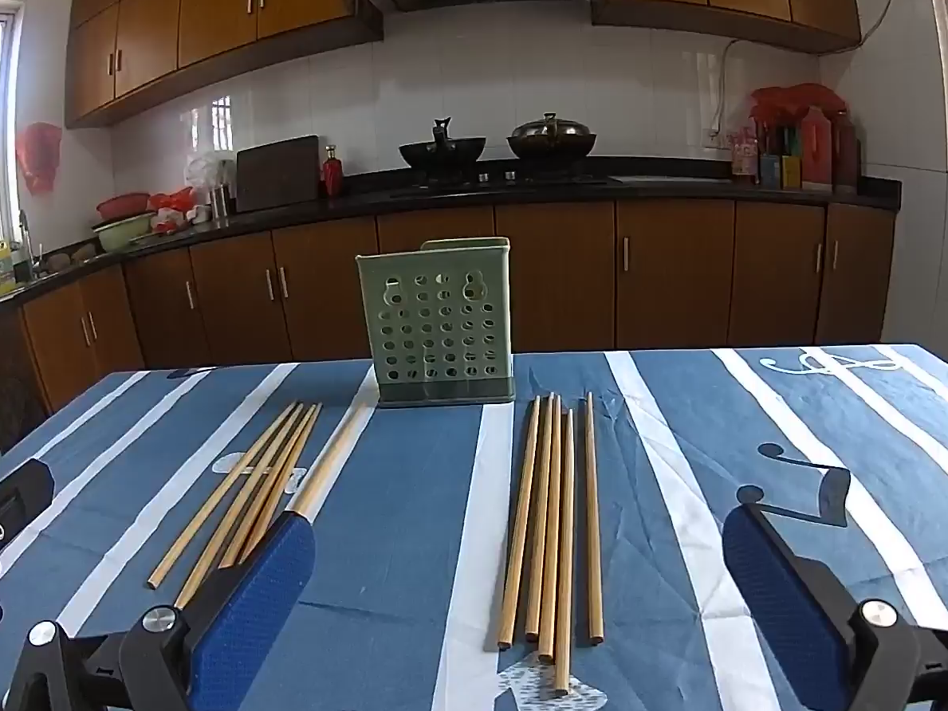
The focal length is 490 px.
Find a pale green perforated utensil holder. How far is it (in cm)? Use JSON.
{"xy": [438, 316], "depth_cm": 42.8}
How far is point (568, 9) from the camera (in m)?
1.687
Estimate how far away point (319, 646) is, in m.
0.212
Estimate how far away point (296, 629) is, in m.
0.221
